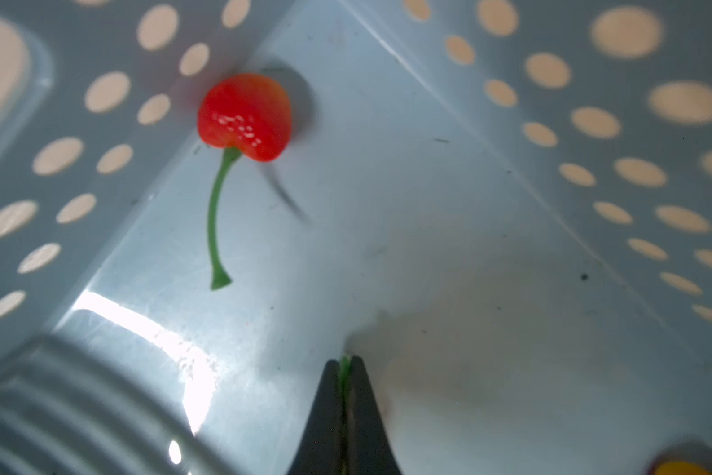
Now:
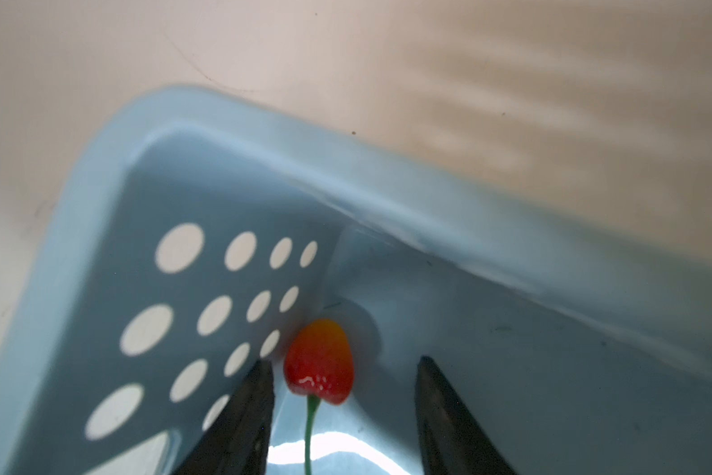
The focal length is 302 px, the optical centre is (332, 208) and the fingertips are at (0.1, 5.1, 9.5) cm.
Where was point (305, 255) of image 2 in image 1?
out of view
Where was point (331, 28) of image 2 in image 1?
out of view
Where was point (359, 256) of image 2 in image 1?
[321, 25]
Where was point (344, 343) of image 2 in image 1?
[285, 100]
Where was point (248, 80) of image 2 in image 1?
out of view
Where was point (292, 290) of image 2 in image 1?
out of view
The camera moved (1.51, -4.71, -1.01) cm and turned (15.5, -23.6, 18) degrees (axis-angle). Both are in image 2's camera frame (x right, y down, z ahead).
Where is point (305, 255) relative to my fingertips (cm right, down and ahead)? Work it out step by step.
In image 1: out of view, so can't triangulate
Depth by eye ≈ 9.6 cm
Right of the camera = (x - centre x) × depth / focal length = (305 - 332) × 9.6 / 302 = -0.9 cm
Down from the camera = (y - centre y) × depth / focal length = (255 - 208) × 9.6 / 302 = 1.5 cm
Offset = (right, down, depth) - fingertips = (-0.9, 1.5, 9.6) - (0.1, 5.1, 9.5) = (-1.0, -3.6, 0.1) cm
Between the fingers? no
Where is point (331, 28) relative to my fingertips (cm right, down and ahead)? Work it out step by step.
In image 1: out of view, so can't triangulate
Depth by eye ≈ 13.3 cm
Right of the camera ≈ -0.1 cm
Down from the camera ≈ -7.4 cm
Offset = (right, down, depth) - fingertips = (-0.1, -7.4, 13.3) - (0.1, 5.1, 9.5) = (-0.2, -12.5, 3.8) cm
Between the fingers? no
